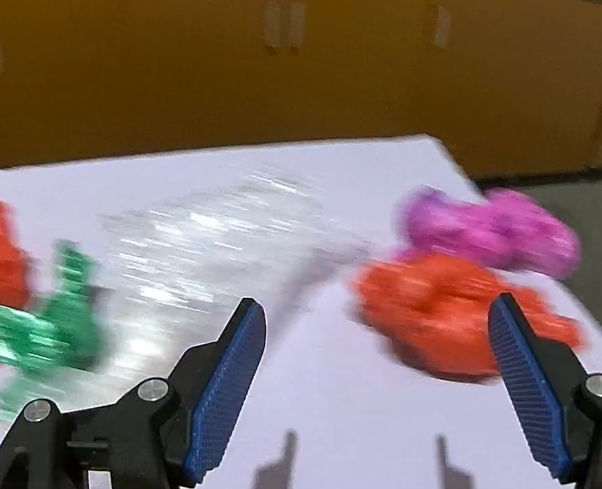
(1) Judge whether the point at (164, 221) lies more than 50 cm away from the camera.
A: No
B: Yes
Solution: A
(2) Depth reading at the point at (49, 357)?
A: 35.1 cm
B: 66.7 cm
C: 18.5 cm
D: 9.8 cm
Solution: C
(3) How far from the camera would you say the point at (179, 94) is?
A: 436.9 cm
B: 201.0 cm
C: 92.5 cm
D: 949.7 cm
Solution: C
